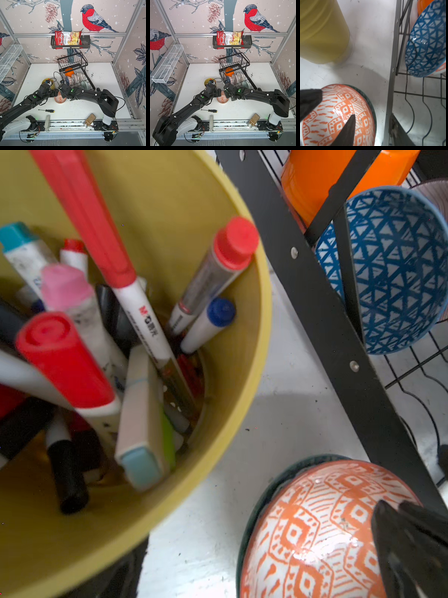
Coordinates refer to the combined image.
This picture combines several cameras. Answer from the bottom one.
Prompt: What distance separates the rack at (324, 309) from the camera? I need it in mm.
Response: 191 millimeters

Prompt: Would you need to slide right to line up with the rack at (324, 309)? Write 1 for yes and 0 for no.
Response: 1

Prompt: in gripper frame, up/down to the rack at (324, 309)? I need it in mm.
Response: Up: 40 millimeters

